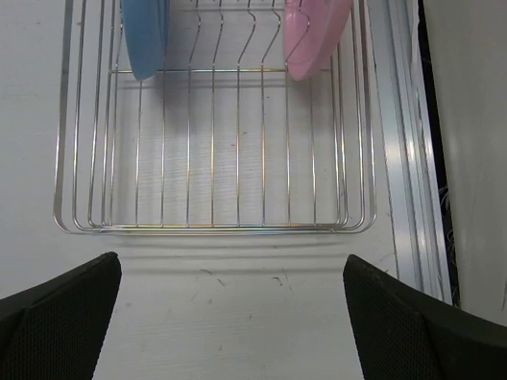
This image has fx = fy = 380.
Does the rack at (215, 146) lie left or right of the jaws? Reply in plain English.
Left, that's it.

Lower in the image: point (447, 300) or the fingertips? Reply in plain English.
Point (447, 300) is lower in the image.

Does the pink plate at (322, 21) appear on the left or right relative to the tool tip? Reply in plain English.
I'd say right.

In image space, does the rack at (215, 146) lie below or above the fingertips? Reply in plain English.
The rack at (215, 146) appears above the fingertips in the photo.

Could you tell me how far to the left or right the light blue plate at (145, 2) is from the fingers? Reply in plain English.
85mm left or so.

